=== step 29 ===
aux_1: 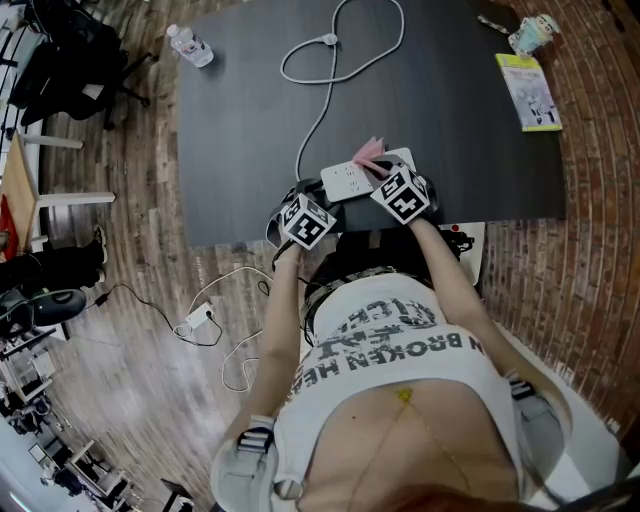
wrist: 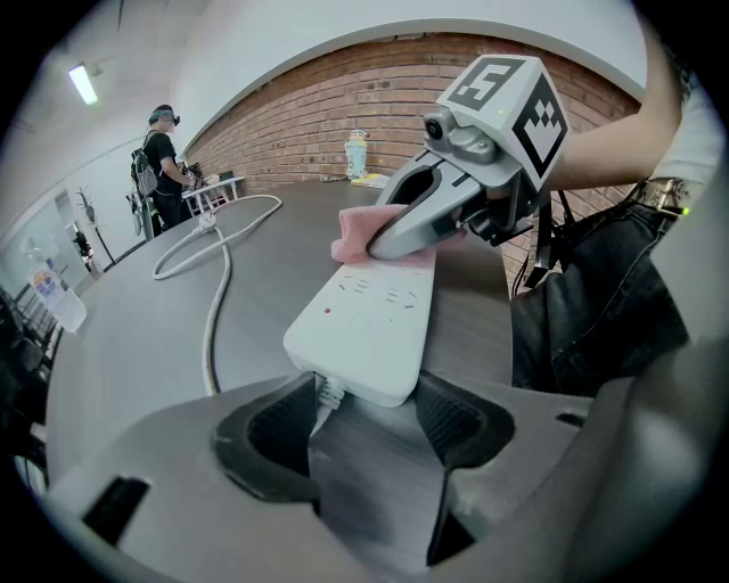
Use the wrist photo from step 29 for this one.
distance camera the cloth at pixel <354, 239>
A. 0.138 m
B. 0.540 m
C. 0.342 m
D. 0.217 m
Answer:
A. 0.138 m
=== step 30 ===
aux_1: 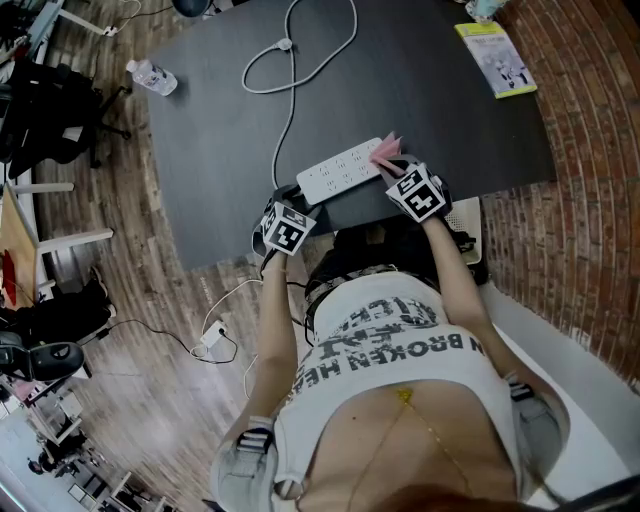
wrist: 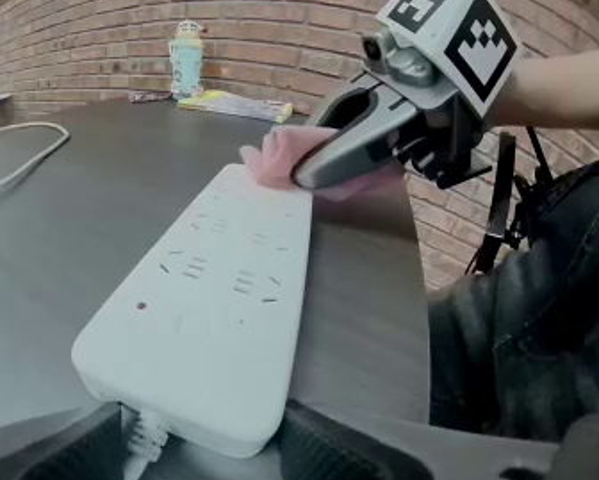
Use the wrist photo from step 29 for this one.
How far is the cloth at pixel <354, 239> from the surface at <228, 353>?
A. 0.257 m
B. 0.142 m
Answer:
B. 0.142 m
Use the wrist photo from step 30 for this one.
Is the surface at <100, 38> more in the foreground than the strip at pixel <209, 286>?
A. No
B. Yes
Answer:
A. No
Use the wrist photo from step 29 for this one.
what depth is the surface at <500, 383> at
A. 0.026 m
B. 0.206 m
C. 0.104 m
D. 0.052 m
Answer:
C. 0.104 m
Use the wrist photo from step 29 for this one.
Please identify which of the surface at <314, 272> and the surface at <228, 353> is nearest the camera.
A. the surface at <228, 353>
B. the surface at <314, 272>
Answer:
A. the surface at <228, 353>
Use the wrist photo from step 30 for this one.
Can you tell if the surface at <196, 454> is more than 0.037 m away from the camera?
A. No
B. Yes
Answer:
B. Yes
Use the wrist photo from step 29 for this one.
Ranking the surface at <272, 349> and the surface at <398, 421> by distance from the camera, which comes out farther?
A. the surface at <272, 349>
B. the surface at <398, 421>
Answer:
A. the surface at <272, 349>
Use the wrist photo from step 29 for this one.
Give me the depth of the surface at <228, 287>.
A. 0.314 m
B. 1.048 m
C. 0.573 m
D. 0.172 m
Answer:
D. 0.172 m
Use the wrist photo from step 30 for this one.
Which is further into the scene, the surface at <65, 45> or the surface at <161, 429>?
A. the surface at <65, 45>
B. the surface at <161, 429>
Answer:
A. the surface at <65, 45>
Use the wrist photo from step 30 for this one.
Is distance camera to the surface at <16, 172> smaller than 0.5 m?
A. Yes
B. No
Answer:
A. Yes
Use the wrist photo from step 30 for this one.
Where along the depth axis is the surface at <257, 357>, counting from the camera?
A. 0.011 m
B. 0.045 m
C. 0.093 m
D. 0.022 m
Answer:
C. 0.093 m
